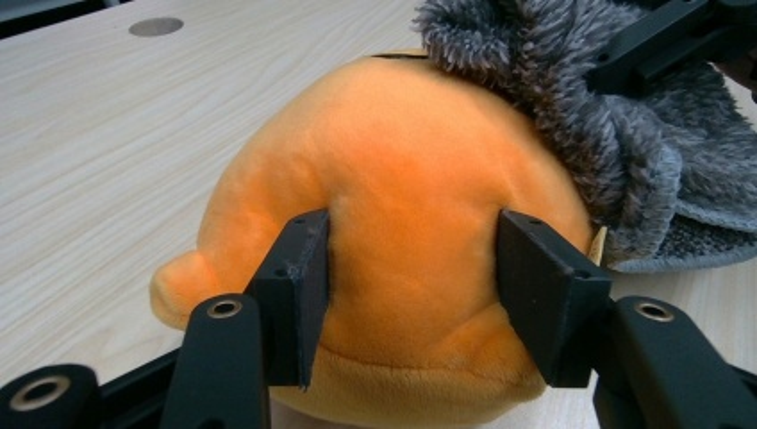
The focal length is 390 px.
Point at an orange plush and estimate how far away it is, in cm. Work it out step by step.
Pixel: (399, 147)
Edge pixels: (297, 408), (505, 101)
Apparent span = sqrt((505 - 297)**2 + (408 - 101)**2) = 371 px
Actual span ~ 10.4 cm
Distance from the camera = focal length * actual span / apparent span = 390 * 10.4 / 371 = 10.9 cm
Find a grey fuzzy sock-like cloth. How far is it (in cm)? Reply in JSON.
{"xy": [656, 152], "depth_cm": 10.7}
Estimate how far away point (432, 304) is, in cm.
8.9
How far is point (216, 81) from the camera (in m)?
0.307
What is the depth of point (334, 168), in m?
0.093
